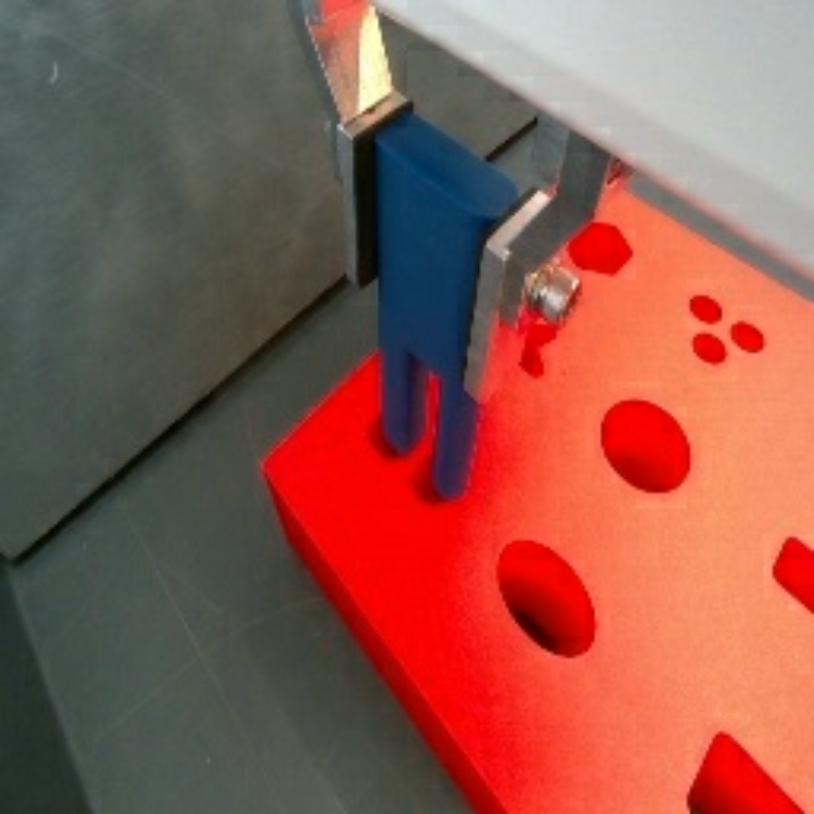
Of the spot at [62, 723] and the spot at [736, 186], the spot at [736, 186] is higher.
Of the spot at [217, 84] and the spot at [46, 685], the spot at [46, 685] is lower.
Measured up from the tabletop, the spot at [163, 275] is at 1.7 inches.
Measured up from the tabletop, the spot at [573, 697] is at 1.9 inches.
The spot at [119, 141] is 3.4 inches above the tabletop.
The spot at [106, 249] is 2.4 inches above the tabletop.
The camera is 8.6 inches above the tabletop.
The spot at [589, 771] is 1.9 inches above the tabletop.
